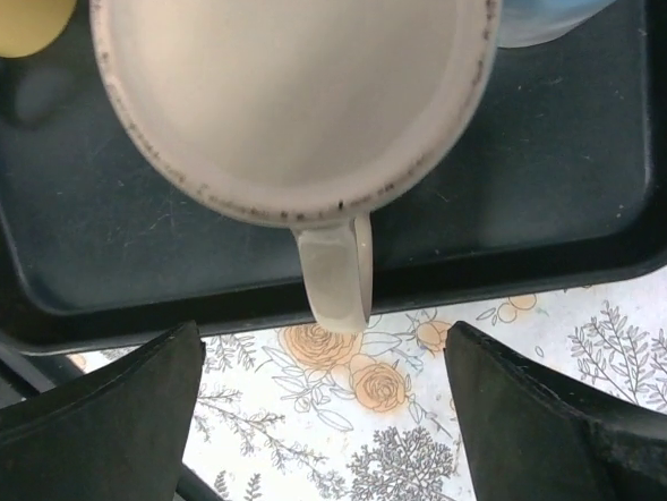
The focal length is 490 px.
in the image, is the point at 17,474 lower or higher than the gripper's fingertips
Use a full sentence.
The point at 17,474 is lower in the image.
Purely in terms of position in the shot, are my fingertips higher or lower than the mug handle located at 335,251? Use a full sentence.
In the shot, the fingertips appear lower than the mug handle located at 335,251.
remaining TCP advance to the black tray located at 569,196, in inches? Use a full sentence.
The axial distance from the jaws to the black tray located at 569,196 is 3.2 inches.
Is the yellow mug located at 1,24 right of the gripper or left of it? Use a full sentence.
With the gripper as reference, the yellow mug located at 1,24 sits to the left.
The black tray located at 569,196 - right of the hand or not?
yep
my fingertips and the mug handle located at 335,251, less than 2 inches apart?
yep
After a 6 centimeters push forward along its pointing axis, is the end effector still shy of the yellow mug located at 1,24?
yep
